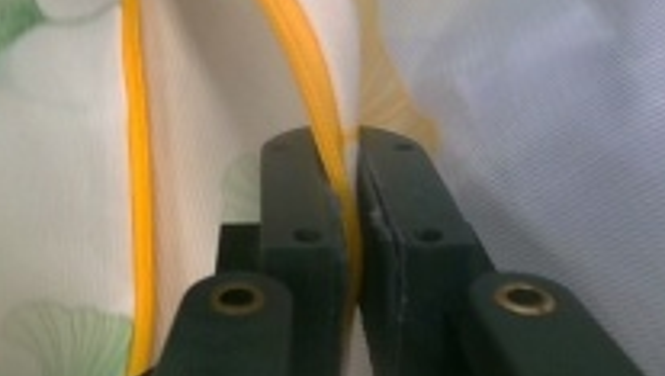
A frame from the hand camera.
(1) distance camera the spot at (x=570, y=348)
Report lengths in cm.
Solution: 6.6
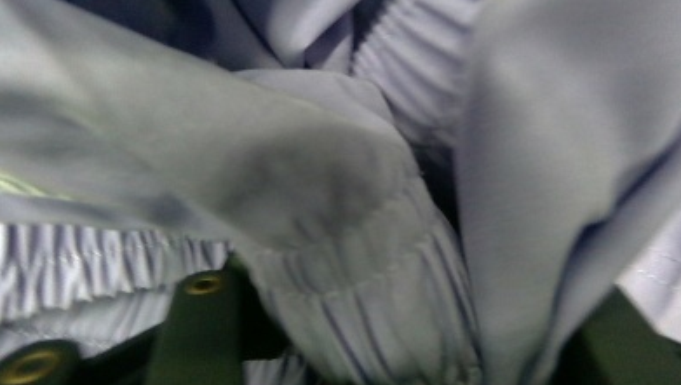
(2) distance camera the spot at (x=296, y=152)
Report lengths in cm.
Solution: 6.8
